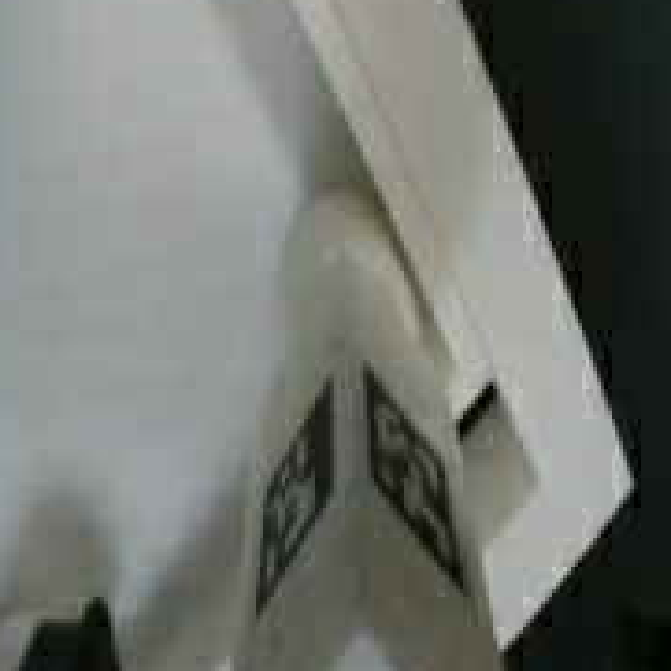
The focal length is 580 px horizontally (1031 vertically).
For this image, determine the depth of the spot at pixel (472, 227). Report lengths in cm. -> About 14.0 cm
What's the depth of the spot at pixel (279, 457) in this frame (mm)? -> About 113 mm
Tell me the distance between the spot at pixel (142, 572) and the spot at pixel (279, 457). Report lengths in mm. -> About 86 mm
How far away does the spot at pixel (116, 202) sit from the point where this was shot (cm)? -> About 15.4 cm
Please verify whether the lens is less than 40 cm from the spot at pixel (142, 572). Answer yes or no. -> Yes
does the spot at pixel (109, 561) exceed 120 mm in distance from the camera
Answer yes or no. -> Yes
